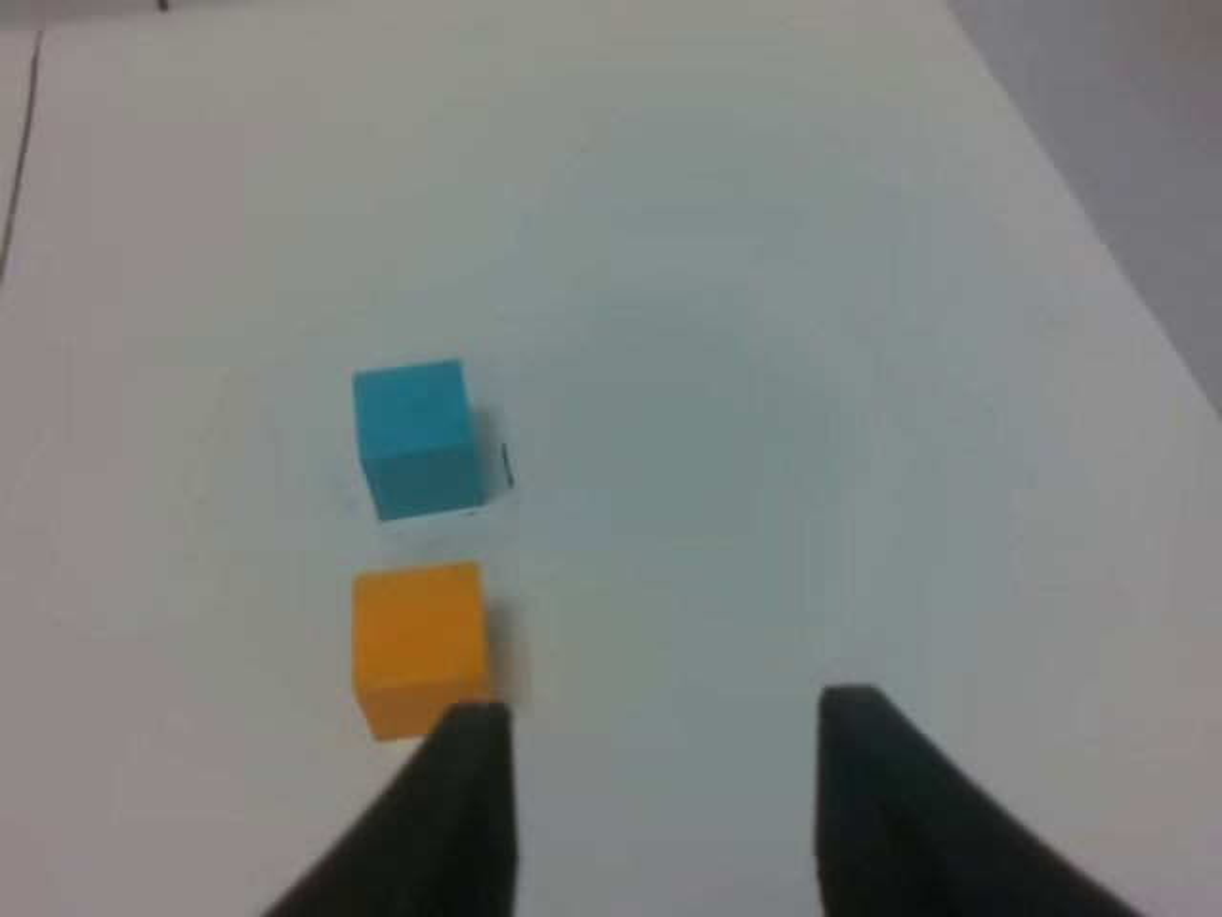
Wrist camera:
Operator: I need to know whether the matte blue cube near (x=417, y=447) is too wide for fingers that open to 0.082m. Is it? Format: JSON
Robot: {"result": false}
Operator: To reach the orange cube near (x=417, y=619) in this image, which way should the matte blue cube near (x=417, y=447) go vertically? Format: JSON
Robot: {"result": "down"}
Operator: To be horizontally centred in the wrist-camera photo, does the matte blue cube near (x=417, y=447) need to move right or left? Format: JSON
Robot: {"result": "right"}
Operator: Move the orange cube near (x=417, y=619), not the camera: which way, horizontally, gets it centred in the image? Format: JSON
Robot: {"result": "right"}
